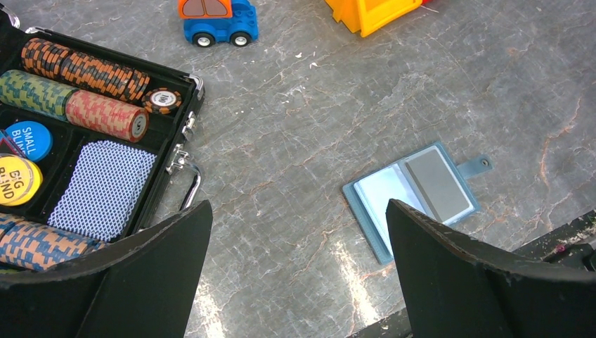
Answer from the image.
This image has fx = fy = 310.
> How far does the camera sit from point (476, 42)? Answer in a sentence.
I'd estimate 48.4cm.
> what depth is point (127, 94) at
Answer in a sentence.
Its depth is about 33.5cm.
> farther from camera: point (133, 96) or point (150, 263)? Answer in a sentence.
It's point (133, 96).
> depth of point (244, 184)
Answer in a sentence.
I'd estimate 35.9cm.
> Depth-wise, which is further back, point (227, 315) or point (421, 265)? Tell me briefly.
point (227, 315)
